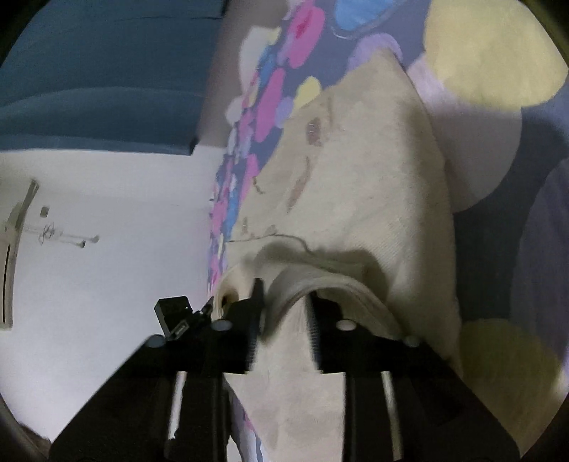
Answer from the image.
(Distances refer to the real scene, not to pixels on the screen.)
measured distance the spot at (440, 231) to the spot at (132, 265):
1412 millimeters.
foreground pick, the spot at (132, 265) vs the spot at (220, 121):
The spot at (220, 121).
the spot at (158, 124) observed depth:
580 millimeters.
